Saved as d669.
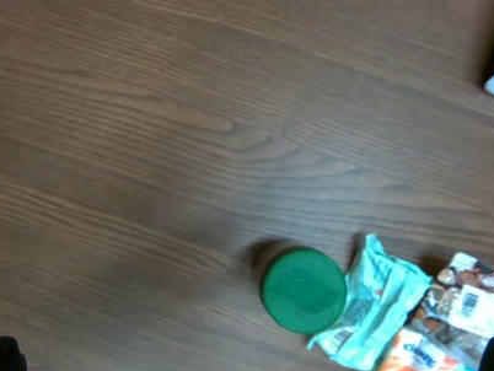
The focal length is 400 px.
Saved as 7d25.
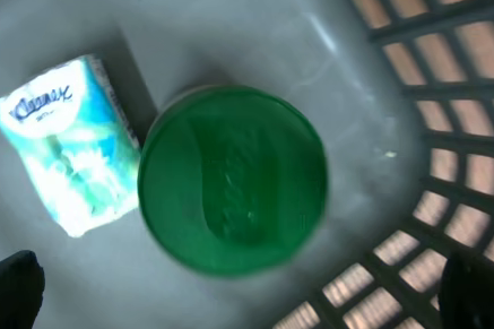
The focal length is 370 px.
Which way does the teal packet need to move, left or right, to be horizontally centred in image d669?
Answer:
Left.
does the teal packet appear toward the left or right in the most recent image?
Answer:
Left.
